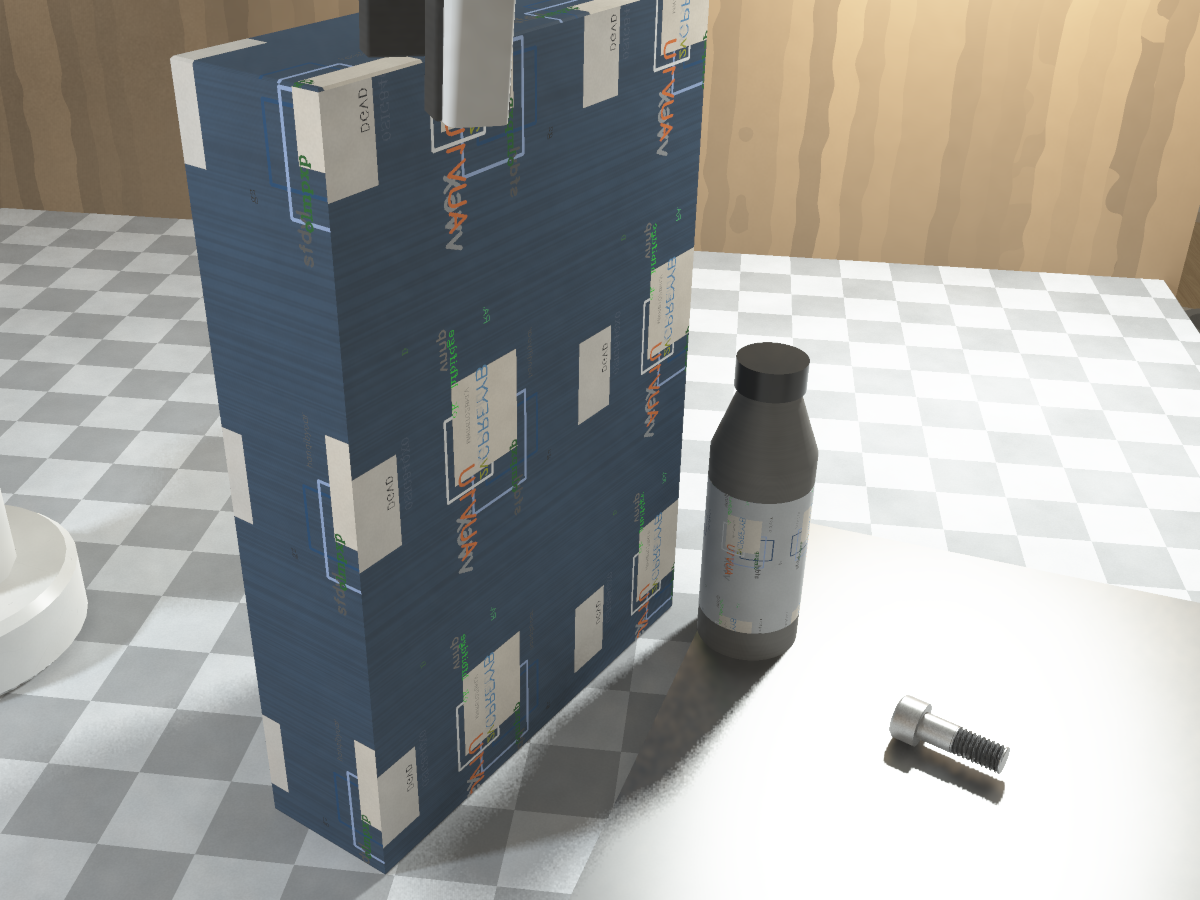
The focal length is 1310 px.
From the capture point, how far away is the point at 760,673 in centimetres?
57.5

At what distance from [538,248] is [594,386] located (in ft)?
0.246

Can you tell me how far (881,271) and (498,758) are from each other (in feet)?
1.938

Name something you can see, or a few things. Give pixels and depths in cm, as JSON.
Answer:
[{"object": "bolt", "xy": [944, 734], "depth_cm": 52.4}]

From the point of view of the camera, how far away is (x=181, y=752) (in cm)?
52.6

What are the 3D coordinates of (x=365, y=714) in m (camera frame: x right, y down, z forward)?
(-0.078, 0.088, 0.438)

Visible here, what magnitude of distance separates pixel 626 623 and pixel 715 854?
12.5 cm

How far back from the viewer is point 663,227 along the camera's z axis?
502mm

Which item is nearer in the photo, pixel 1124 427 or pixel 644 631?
pixel 644 631

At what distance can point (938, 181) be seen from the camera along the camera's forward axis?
0.967m

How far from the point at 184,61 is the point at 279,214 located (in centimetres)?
4.8

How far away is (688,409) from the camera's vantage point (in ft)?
2.588

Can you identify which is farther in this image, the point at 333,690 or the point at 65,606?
the point at 65,606

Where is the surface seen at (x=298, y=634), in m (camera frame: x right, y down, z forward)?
(-0.102, 0.062, 0.441)

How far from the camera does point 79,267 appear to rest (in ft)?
3.148

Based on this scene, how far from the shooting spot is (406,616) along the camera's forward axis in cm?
43.5

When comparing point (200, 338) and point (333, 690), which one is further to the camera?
point (200, 338)

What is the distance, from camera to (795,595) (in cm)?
57.5
